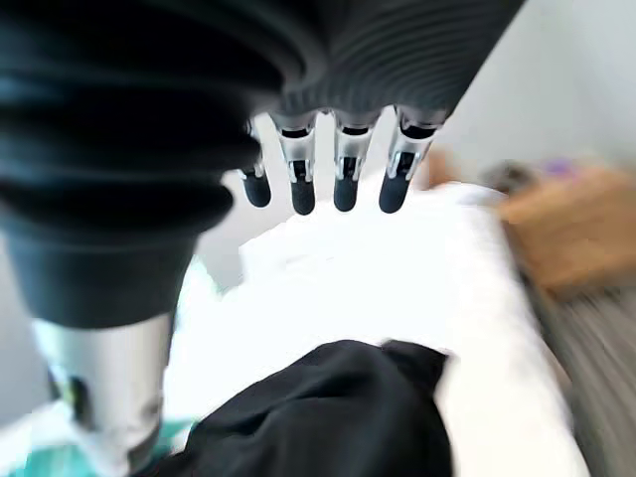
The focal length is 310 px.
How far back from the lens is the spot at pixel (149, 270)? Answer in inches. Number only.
2.6

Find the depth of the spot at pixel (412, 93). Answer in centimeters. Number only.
8.5

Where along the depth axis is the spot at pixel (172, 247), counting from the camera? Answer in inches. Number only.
2.6

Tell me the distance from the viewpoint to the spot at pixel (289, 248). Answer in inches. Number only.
42.4

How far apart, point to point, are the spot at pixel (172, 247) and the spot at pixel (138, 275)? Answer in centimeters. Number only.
0.9

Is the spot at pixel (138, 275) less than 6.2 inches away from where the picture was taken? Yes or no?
Yes.

